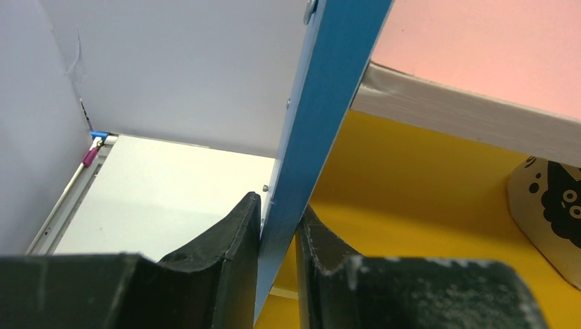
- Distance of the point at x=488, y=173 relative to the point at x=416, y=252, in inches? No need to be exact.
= 4
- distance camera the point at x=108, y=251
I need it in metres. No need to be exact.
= 0.41
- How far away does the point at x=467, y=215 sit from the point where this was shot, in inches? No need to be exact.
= 8
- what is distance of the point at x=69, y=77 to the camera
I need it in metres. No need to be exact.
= 0.47
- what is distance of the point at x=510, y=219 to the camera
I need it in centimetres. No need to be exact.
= 22
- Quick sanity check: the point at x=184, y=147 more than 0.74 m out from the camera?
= no
